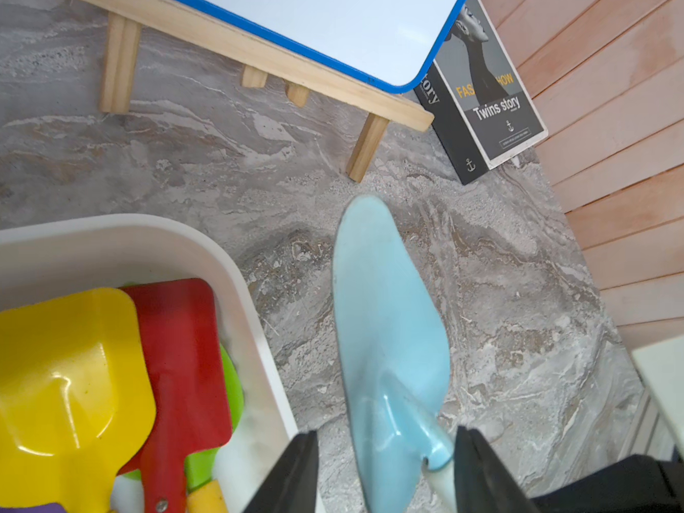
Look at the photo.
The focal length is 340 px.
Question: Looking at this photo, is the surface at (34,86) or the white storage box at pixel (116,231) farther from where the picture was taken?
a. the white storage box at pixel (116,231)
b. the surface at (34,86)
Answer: b

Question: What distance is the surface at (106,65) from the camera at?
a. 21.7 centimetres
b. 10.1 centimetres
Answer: a

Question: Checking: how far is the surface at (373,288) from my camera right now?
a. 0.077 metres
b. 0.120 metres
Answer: b

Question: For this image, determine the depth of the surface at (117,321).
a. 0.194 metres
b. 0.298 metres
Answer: a

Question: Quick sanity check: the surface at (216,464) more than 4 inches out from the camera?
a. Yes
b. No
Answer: a

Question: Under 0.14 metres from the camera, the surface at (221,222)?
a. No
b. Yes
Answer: a

